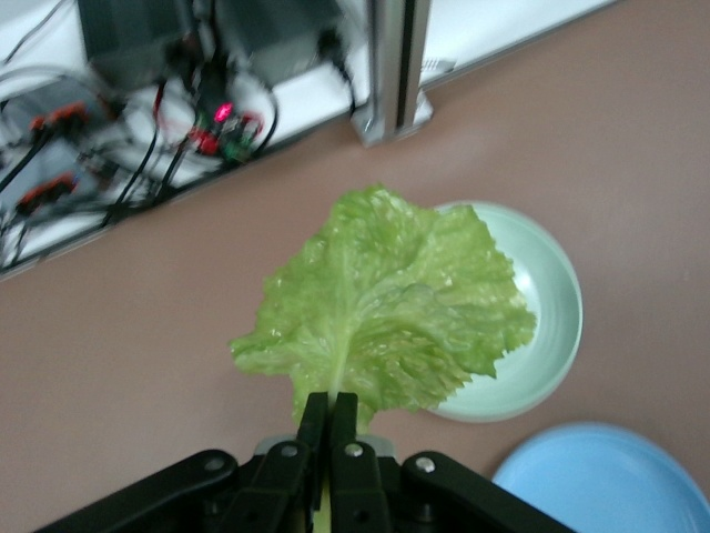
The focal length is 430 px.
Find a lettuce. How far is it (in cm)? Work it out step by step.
Position in the image: (397, 302)
Opposite edges: (295, 418), (480, 221)
Size in pixels = sqrt((480 - 295)**2 + (418 - 221)**2) = 270 px
True size ~ 11.4 cm
Distance from the camera = focal length * true size / size in pixels = 430 * 11.4 / 270 = 18.2 cm
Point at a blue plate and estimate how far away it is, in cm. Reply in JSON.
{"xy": [602, 480], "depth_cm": 36.7}
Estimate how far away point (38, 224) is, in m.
0.457
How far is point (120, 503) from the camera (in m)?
0.095
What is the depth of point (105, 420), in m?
0.414
